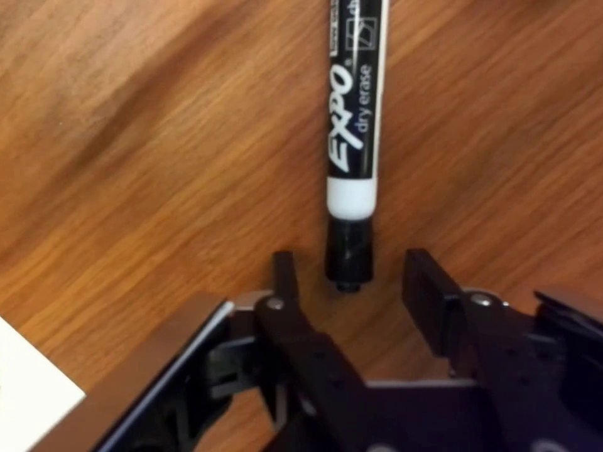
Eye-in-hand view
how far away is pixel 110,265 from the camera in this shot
Close to 0.179m.
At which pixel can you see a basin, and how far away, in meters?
This image doesn't seem to have a basin in it.
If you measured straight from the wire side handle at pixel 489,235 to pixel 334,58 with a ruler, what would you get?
I can't find the wire side handle in this picture.
